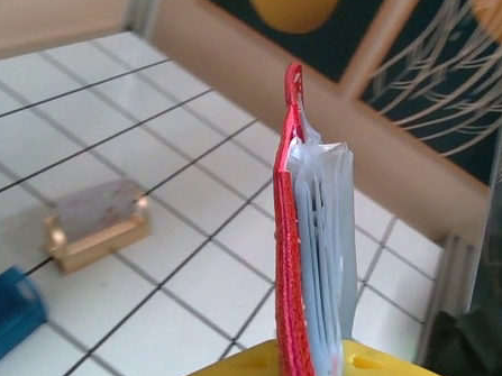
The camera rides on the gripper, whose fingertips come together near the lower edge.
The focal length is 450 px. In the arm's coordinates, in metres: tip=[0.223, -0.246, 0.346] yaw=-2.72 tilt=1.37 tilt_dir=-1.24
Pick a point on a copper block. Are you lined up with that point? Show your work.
Copper block: pixel (99, 225)
Where the gripper would land if lowered straight down: (305, 363)
Gap right in the picture ~ -0.103 m
Gap up in the picture ~ 0.299 m
Picture right, in the arm's axes = (cos(yaw), sin(yaw)) = (cos(-2.72), sin(-2.72)) = (-0.912, -0.409)
Picture up, in the arm's axes = (-sin(yaw), cos(yaw)) = (0.409, -0.912)
Move = gap right * picture right + gap up * picture up = -0.103 * (-0.912, -0.409) + 0.299 * (0.409, -0.912) = (0.216, -0.231) m
New position = tip + move = (0.223, -0.246) + (0.216, -0.231) = (0.439, -0.477) m
Length of the move = sqrt(0.216**2 + (-0.231)**2) = 0.316 m
Lined up (within 0.02 m)? 0.316 >= 0.02, so no
